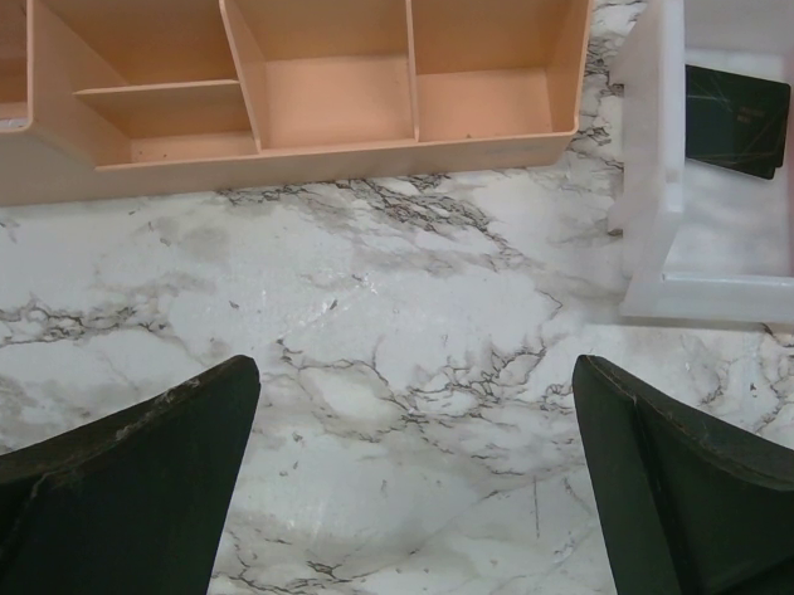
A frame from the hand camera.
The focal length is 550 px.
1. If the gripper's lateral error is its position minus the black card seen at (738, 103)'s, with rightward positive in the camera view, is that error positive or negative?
negative
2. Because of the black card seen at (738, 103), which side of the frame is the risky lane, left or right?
right
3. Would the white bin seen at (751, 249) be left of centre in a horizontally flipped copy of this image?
yes
